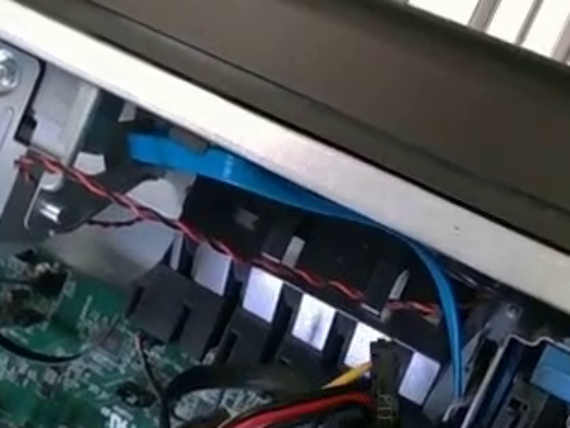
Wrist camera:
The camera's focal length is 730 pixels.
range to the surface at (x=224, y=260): 256 mm
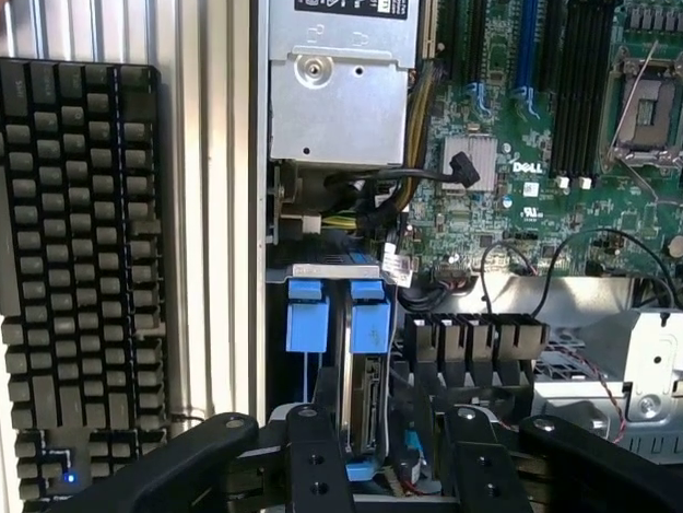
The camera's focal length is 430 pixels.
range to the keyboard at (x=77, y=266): 328 mm
